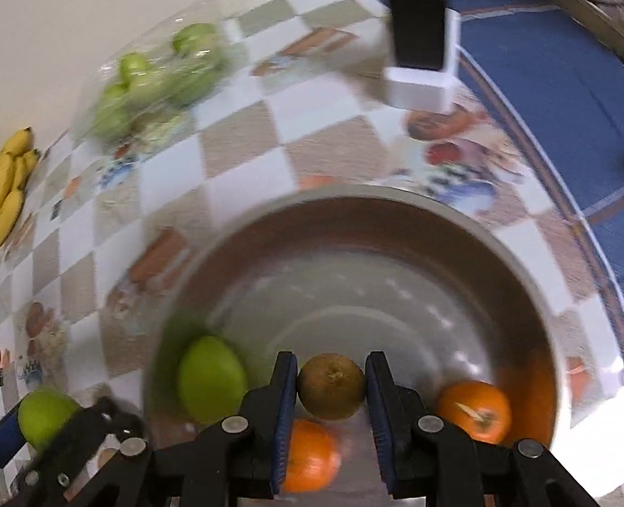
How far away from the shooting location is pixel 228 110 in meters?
0.276

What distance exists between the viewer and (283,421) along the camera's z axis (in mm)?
83

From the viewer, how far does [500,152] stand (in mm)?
196

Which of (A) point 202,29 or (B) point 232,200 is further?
(A) point 202,29

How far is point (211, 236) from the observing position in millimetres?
235

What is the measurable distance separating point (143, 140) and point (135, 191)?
64 mm

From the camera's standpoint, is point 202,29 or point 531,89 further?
point 202,29

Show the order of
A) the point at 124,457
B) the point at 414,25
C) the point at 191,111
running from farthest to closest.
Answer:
the point at 191,111, the point at 414,25, the point at 124,457

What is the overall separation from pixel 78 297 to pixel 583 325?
1.319 feet

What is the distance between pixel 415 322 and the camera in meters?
0.178

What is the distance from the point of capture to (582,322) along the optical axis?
5.79 inches

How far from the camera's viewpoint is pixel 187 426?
0.181m

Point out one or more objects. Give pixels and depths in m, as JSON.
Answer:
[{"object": "brown kiwi", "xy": [332, 385], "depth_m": 0.112}, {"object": "bowl", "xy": [384, 218], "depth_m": 0.181}, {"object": "green mango", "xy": [212, 387], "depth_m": 0.167}]

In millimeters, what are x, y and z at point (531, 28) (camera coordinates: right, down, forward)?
(216, -235, 227)

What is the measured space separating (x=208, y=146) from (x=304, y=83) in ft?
0.318

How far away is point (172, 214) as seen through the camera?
25.3cm

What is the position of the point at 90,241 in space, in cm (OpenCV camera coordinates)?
(-21.8, -1.5, 27.7)

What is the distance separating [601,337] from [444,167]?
0.495ft
